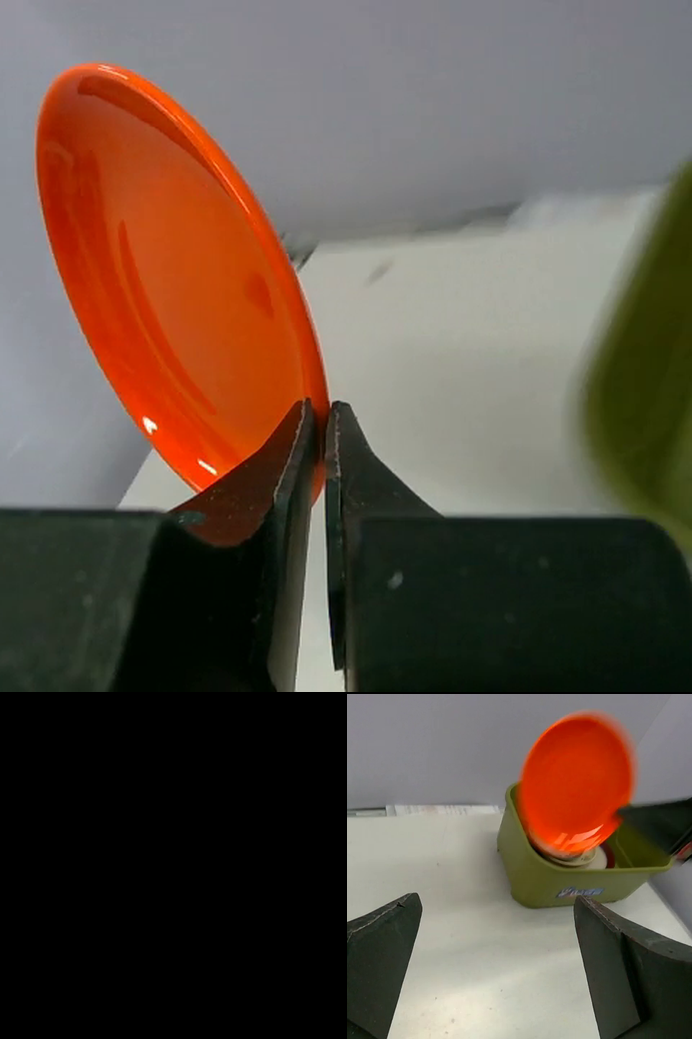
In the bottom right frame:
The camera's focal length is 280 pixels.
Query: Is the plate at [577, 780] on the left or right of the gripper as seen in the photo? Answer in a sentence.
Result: In the photo, the plate at [577, 780] is found to the right of the gripper.
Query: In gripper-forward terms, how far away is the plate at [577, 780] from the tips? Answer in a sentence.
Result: For the fingertips to be even with the plate at [577, 780], the arm must advance 0.208 metres.
